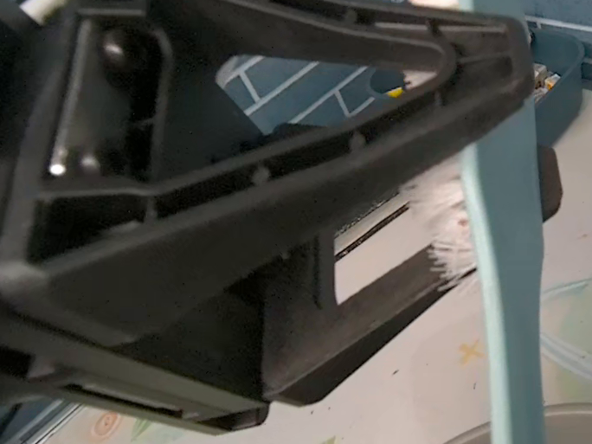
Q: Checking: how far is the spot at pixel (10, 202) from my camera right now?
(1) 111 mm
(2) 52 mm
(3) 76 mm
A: 1
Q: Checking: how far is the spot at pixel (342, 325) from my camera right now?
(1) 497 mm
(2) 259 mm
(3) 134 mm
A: 3
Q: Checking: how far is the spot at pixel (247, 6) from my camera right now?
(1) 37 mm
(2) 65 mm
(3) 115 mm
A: 3
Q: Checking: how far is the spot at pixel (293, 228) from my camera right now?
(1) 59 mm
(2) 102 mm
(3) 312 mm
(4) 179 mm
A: 2
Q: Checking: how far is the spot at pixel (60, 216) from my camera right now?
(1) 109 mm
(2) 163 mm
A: 1
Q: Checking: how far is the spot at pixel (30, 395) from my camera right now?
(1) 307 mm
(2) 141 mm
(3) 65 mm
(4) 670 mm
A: 2
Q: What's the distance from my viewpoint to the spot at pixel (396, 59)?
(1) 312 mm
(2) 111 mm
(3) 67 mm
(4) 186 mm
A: 2
